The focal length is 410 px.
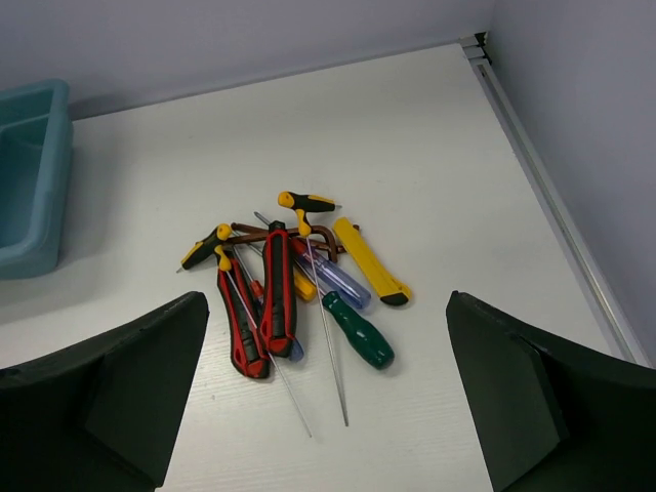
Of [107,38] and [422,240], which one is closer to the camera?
[422,240]

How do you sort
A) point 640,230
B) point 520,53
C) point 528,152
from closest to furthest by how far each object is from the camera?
point 640,230
point 528,152
point 520,53

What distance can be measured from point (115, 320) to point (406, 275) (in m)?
0.344

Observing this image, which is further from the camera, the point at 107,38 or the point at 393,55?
the point at 393,55

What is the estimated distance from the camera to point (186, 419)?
0.408 meters

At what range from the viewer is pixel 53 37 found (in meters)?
0.564

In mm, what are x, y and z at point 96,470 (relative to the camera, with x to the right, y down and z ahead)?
(-46, 46, 81)

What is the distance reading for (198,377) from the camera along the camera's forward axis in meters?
0.428

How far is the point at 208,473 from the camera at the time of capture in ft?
1.251

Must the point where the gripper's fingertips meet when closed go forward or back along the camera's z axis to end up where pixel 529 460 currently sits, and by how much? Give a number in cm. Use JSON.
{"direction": "back", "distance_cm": 6.1}

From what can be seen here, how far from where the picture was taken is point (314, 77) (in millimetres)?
638

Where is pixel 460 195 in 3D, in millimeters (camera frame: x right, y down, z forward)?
(168, -61, 498)

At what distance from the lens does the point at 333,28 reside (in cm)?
61.3

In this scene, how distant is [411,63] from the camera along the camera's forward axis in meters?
0.627

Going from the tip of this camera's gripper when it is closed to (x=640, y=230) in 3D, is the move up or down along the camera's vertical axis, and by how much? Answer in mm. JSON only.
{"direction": "up", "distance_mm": 35}

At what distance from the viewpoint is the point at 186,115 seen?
63.4 cm

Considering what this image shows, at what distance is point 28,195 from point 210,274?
1.031 feet

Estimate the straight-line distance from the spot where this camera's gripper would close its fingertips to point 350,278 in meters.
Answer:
0.299

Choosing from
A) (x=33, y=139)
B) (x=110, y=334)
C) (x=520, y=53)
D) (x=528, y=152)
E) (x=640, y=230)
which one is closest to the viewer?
(x=110, y=334)

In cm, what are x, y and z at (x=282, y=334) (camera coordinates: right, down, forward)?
(-4.1, 8.9, 39.9)

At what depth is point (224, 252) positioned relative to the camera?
1.571ft

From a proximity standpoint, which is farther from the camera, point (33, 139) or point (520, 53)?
point (33, 139)

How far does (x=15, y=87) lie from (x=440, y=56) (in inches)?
24.91

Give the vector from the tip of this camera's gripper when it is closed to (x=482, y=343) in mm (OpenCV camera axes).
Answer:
(45, 8, -35)

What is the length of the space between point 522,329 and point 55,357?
10.9 cm

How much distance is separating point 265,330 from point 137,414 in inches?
12.47

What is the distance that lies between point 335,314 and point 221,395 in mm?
144
